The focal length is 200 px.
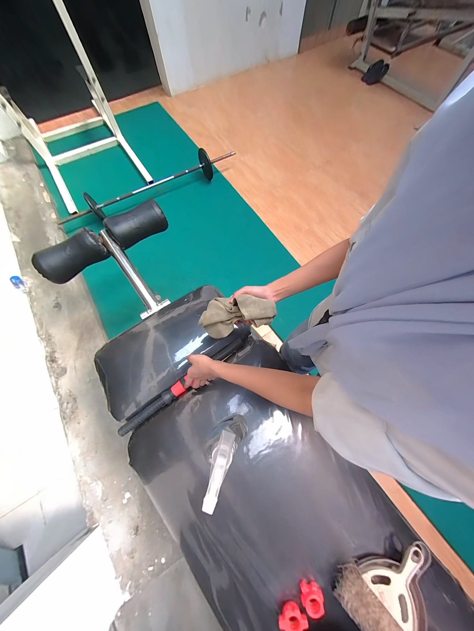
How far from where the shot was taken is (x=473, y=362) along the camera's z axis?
120 mm

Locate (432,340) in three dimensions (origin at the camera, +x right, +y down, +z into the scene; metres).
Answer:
(0.138, 0.018, 0.142)

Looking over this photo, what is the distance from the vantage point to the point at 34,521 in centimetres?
113.5

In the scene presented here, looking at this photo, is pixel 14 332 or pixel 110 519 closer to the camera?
pixel 110 519

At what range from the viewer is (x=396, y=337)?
0.170m

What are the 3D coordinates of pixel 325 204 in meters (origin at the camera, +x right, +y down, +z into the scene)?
(0.785, -0.991, 1.795)

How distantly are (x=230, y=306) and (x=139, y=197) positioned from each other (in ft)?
5.020

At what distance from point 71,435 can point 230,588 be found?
3.331ft

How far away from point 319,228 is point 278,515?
1714mm

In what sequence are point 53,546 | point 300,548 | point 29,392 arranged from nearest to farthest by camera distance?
point 300,548 → point 53,546 → point 29,392

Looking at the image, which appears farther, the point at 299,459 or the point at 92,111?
the point at 92,111

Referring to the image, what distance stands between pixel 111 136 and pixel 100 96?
31.1 centimetres

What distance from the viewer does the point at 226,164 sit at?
1.790m

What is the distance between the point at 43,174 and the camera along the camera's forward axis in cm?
163.7

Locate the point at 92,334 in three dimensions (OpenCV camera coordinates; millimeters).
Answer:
(-859, 113, 1198)

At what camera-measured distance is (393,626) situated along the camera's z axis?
1.180ft

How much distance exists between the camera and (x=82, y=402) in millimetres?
1075

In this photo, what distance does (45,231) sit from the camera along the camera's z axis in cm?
137.5

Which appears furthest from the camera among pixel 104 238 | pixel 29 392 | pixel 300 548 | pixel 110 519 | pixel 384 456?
pixel 29 392

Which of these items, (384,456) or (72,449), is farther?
(72,449)

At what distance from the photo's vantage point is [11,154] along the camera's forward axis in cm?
160.1

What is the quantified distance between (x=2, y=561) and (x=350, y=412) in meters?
1.871

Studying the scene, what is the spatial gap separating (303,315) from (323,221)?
0.891m
